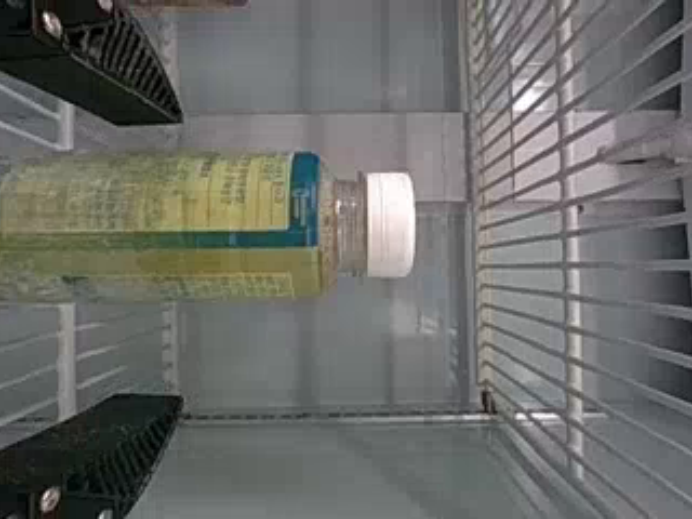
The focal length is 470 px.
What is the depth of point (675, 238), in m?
0.440
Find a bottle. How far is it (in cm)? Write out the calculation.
Position in the image: (143, 225)
Edge pixels: (185, 155), (189, 297)
Size in the image = √((189 - 185)² + (297 - 155)²) = 142 px
Actual size ≈ 5.0 cm
Distance = focal length × actual size / size in the image = 470 × 5.0 / 142 = 16.5 cm
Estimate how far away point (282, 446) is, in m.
0.345
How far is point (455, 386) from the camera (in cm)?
45.1
